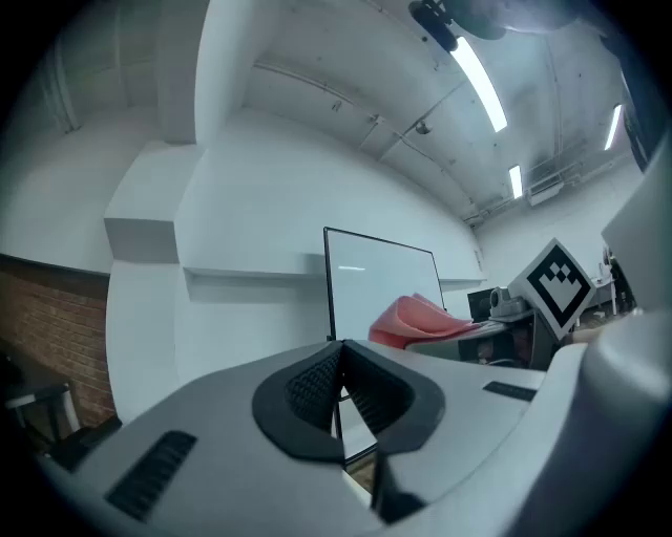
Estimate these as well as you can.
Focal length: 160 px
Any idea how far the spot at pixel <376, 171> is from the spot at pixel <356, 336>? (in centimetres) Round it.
around 178 centimetres
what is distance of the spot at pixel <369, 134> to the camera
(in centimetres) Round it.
around 144 centimetres
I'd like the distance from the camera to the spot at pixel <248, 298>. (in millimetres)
around 810 millimetres
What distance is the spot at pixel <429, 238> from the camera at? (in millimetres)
around 1880 millimetres
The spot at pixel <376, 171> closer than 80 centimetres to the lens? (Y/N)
N
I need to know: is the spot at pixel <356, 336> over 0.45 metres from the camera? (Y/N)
Y
